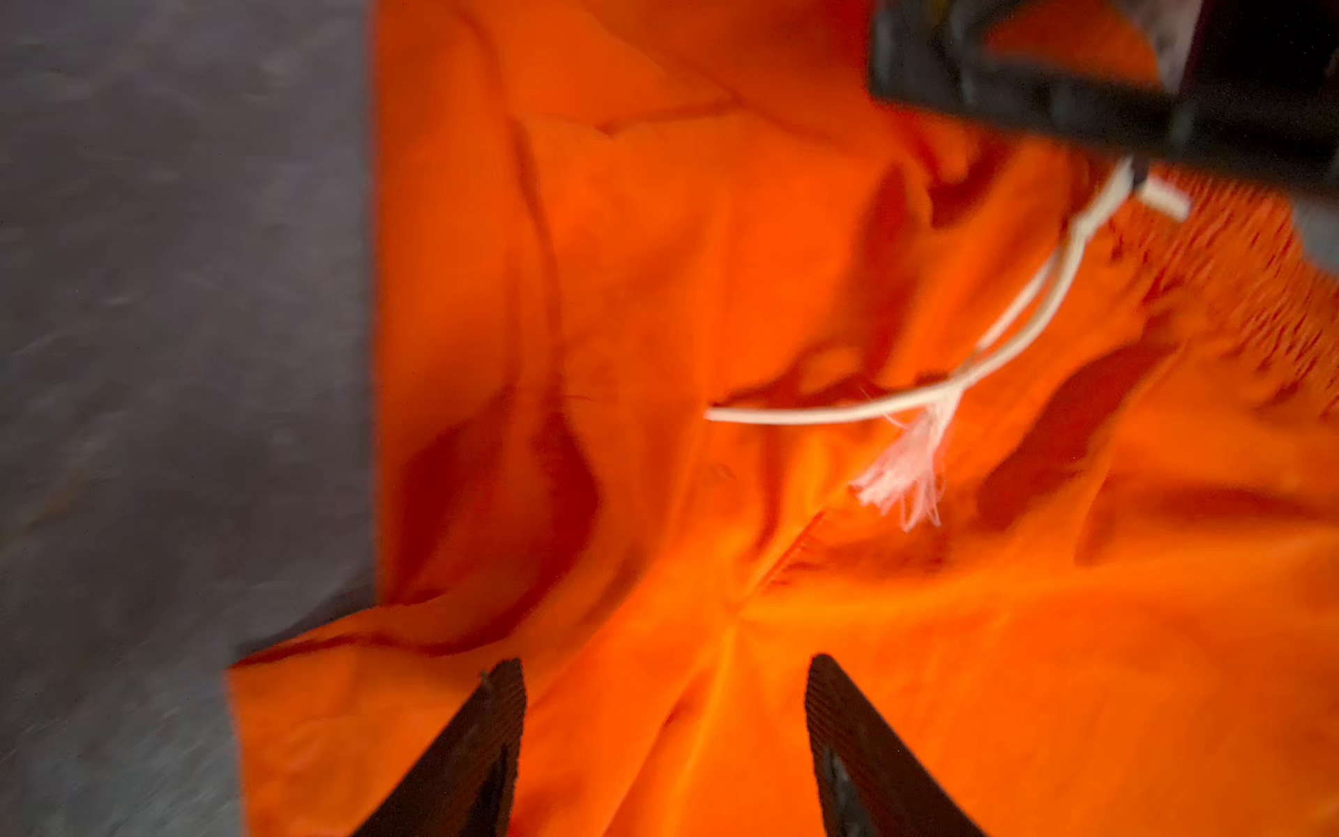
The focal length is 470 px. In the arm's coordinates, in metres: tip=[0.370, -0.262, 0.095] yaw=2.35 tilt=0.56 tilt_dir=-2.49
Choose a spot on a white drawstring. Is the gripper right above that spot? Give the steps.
White drawstring: at (1015, 340)
Where the gripper would land: (645, 595)
Error right in the image ≈ 0.139 m
Error up in the image ≈ 0.084 m
Image right, in the arm's axes = (cos(yaw), sin(yaw)) = (cos(2.35), sin(2.35)) = (-0.703, 0.711)
Image up, in the arm's axes = (-sin(yaw), cos(yaw)) = (-0.711, -0.703)
Move = error right × image right + error up × image up = 0.139 × (-0.703, 0.711) + 0.084 × (-0.711, -0.703) = (-0.157, 0.040) m
Target = tip + move = (0.370, -0.262) + (-0.157, 0.040) = (0.213, -0.222) m
Distance to move = √((-0.157)² + 0.040²) = 0.162 m
Lined up (within 0.02 m)? 0.162 ≥ 0.02, so no
